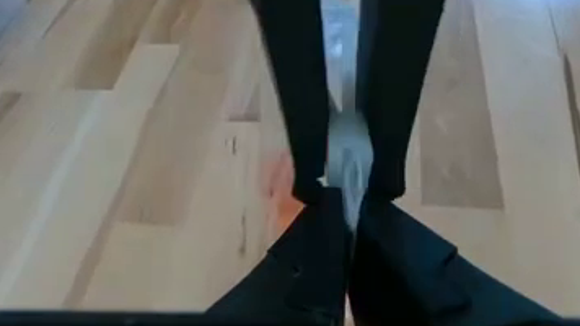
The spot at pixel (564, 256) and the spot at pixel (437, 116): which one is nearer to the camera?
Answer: The spot at pixel (564, 256) is in front.
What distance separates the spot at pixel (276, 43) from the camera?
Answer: That's 3.6 inches.
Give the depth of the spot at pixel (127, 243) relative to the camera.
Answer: Close to 11.8 inches.
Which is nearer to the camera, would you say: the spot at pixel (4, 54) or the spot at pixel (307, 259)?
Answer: Closer: the spot at pixel (307, 259)
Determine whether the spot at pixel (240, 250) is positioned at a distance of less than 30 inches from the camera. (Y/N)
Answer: Y
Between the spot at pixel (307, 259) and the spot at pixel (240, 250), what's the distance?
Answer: Straight line: 8.8 inches.
